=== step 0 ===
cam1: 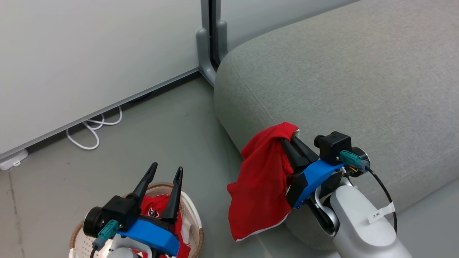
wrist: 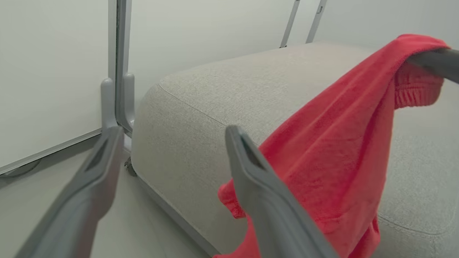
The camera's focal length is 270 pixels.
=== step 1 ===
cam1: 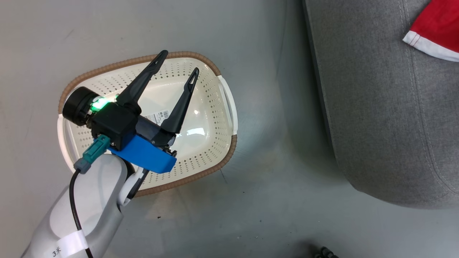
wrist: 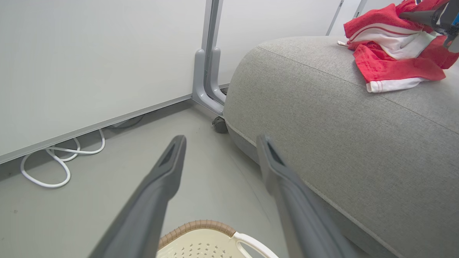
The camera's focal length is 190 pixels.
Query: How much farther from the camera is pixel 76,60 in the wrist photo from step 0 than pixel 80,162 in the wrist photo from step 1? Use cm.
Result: 13.1 centimetres
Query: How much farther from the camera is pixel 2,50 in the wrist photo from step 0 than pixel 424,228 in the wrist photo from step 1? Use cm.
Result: 19.1 centimetres
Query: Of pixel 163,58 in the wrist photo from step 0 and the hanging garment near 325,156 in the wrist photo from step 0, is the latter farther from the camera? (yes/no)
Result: No
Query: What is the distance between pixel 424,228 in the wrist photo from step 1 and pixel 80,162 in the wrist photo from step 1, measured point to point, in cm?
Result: Roughly 72.2 centimetres
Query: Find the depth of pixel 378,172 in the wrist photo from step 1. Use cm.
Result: Roughly 29.9 centimetres
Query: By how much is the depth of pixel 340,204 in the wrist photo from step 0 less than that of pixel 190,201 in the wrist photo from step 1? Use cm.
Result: 24.4 centimetres
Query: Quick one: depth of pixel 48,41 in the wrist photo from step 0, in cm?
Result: Roughly 53.2 centimetres
